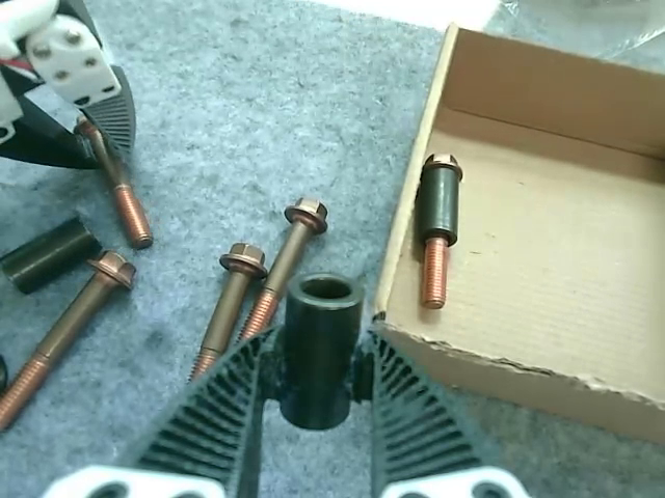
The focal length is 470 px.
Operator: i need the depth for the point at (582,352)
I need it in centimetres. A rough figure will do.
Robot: Roughly 20 cm from the viewpoint.
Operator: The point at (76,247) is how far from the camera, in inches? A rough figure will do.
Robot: That's 8 in.
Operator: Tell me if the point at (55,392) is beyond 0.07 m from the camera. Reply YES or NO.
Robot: YES.
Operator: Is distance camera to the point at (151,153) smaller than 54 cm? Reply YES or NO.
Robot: YES.
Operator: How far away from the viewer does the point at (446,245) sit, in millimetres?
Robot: It's about 209 mm away.
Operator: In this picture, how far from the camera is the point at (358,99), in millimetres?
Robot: 263 mm.
